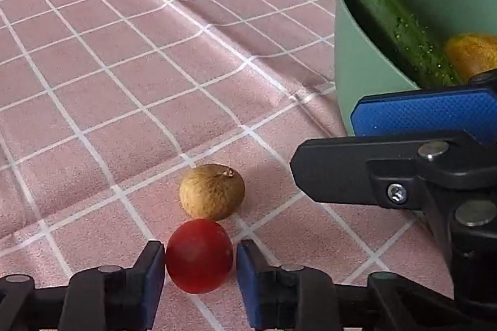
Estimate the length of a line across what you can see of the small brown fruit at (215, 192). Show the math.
Real size ≈ 2.8 cm
Endpoints: (179, 192), (245, 192)
Size in pixels = 245 − 179 = 66 px
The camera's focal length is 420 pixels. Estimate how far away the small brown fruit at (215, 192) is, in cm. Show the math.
Distance = focal length × real size / size in pixels = 420 × 2.8 / 66 = 17.8 cm
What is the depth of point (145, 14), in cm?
30.0
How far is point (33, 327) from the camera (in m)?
0.085
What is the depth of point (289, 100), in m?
0.240
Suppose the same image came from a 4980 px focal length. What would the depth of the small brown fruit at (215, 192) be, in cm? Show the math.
Distance = focal length × real size / size in pixels = 4980 × 2.8 / 66 = 211.3 cm
